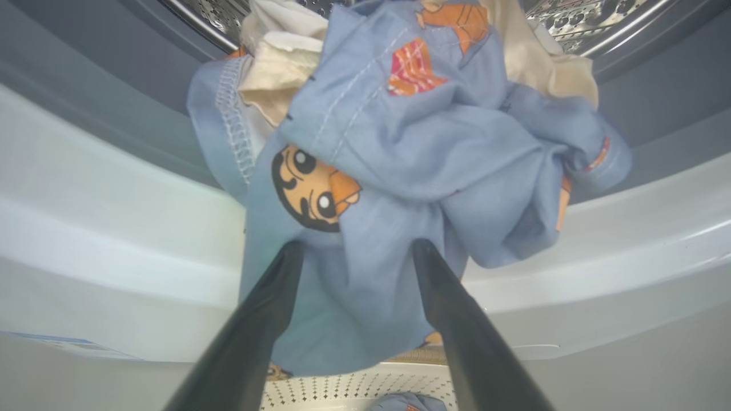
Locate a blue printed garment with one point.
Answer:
(400, 142)

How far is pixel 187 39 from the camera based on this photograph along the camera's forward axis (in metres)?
0.125
